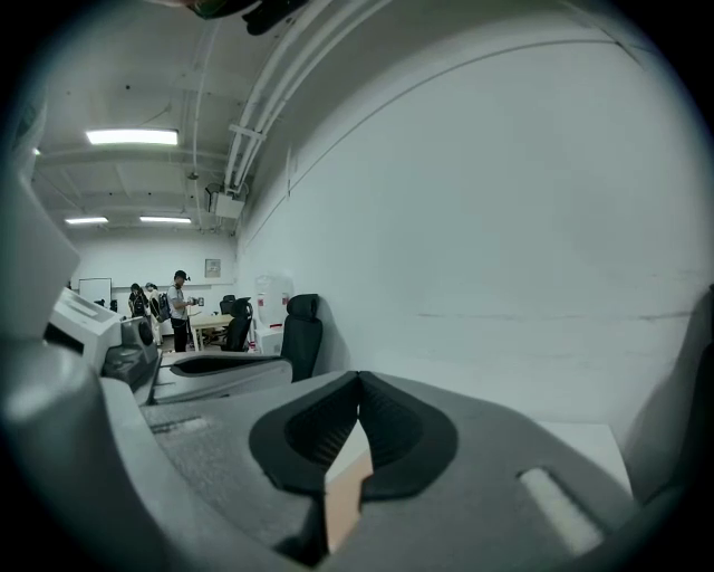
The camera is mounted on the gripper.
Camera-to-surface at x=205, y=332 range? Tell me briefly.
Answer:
300.6 cm, roughly.
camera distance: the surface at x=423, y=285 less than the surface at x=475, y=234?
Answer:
no
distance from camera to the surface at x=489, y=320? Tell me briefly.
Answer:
It's 42.6 cm away.
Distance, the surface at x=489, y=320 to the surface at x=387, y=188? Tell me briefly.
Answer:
It comes to 65.2 cm.
